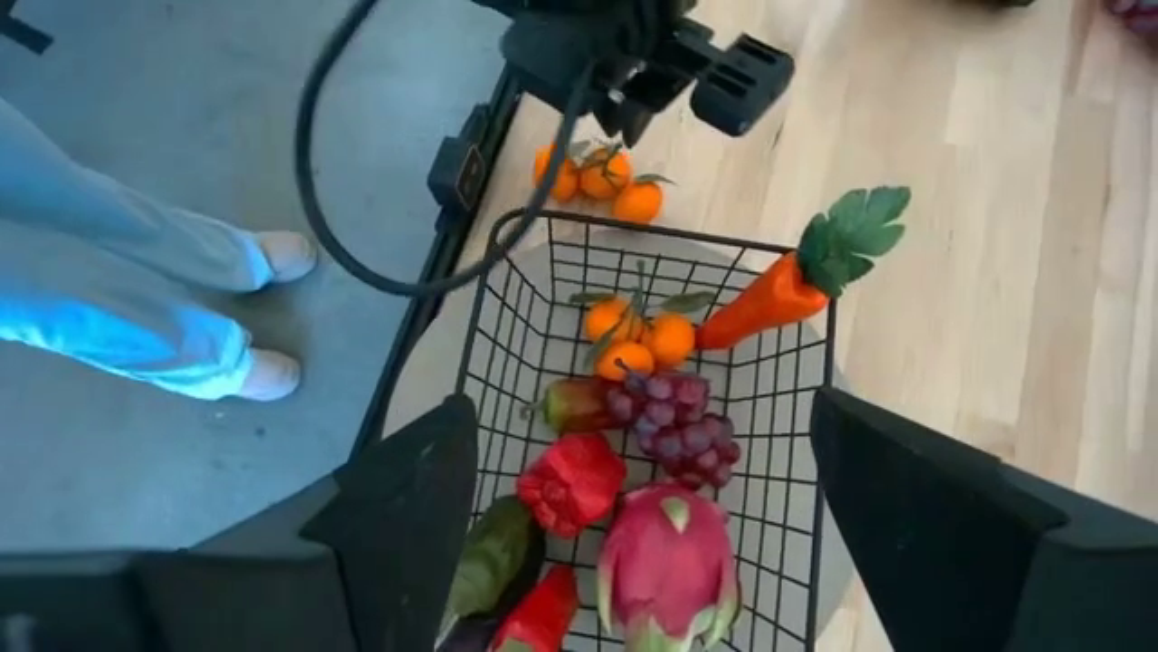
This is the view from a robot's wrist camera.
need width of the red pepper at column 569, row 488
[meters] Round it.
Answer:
0.07 m.
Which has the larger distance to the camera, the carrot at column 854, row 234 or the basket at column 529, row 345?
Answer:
The basket.
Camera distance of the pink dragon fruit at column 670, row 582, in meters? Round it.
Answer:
0.34 m.
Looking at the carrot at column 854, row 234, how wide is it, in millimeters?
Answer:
35 mm.
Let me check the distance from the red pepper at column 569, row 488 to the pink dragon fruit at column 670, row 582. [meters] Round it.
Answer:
0.08 m.
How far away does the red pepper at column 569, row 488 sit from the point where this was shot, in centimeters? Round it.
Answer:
38 cm.
